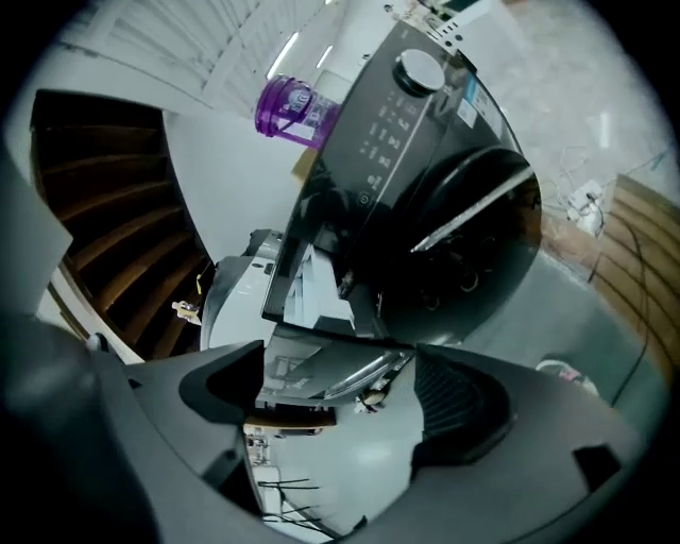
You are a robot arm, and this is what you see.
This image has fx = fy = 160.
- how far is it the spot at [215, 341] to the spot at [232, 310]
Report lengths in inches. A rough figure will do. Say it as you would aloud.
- six inches
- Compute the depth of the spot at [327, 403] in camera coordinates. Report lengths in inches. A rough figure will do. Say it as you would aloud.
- thirty inches
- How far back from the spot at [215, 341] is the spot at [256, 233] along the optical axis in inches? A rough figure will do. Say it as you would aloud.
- thirty inches
